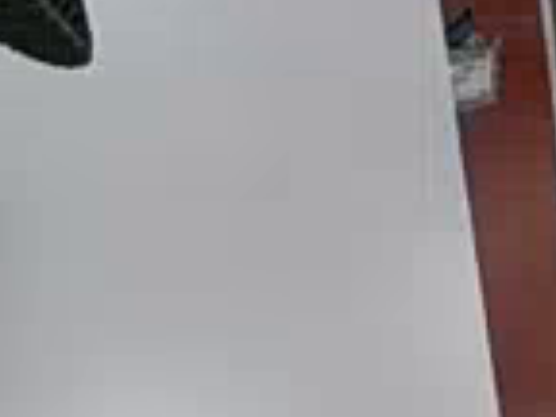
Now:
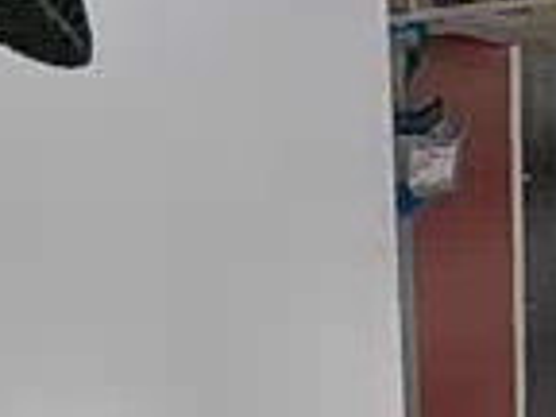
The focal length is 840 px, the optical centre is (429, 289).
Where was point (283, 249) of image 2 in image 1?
[341, 112]
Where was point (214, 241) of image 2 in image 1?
[273, 102]
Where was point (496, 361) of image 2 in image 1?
[553, 277]
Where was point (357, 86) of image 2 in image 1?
out of view
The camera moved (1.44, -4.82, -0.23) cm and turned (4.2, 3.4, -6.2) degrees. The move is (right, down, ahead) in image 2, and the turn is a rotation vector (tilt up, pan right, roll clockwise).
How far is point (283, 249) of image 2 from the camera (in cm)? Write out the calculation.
Match in image 1: (341, 112)
Lens distortion: small
Corrected for the turn = (341, 112) rotated by (-4.2, -3.4, 6.2) degrees = (308, 163)
Disparity in y = 163 - 249 = -86 px
Pixels from centre = 163 - 289 = -126 px
Depth = (focal length * move down - pixels from centre * move ahead) / disparity = (840 * (-4.82) - (-126) * (-0.23)) / (-86) = (-4048.8 - 28.98) / (-86) = -4077.78 / (-86) = 47.4 cm
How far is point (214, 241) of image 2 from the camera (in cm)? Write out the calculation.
Match in image 1: (273, 102)
Lens distortion: small
Corrected for the turn = (273, 102) rotated by (-4.2, -3.4, 6.2) degrees = (241, 145)
Disparity in y = 145 - 241 = -96 px
Pixels from centre = 145 - 289 = -144 px
Depth = (focal length * move down - pixels from centre * move ahead) / disparity = (840 * (-4.82) - (-144) * (-0.23)) / (-96) = (-4048.8 - 33.12) / (-96) = -4081.92 / (-96) = 42.5 cm
